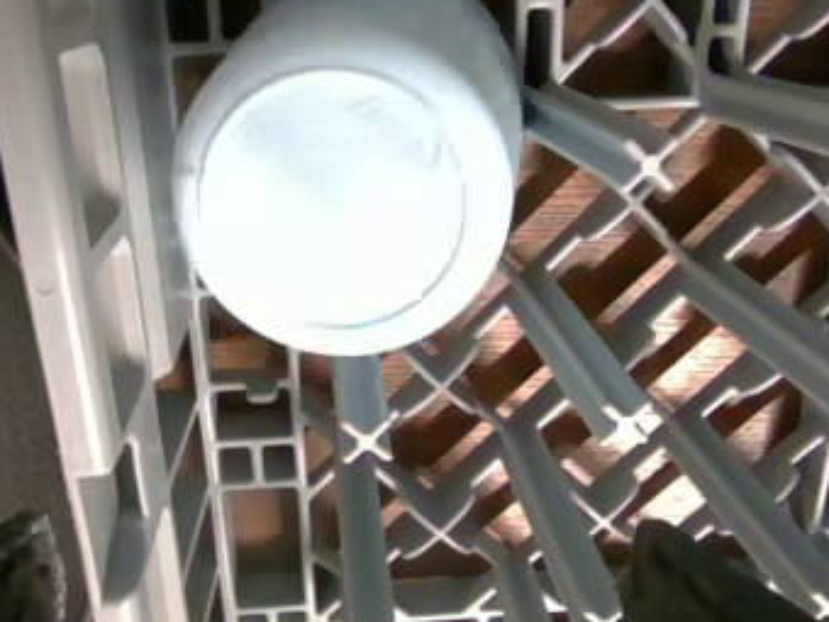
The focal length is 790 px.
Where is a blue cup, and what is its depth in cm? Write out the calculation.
Location: (345, 174)
Endpoints: (205, 81), (508, 233)
Span in pixels = √((508 - 205)² + (233 - 81)²) = 339 px
Real span ≈ 5.6 cm
Depth = focal length · real span / span in pixels = 790 · 5.6 / 339 = 13.1 cm
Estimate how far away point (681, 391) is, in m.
0.260
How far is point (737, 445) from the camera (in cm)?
26.4
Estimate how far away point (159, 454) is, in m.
0.190
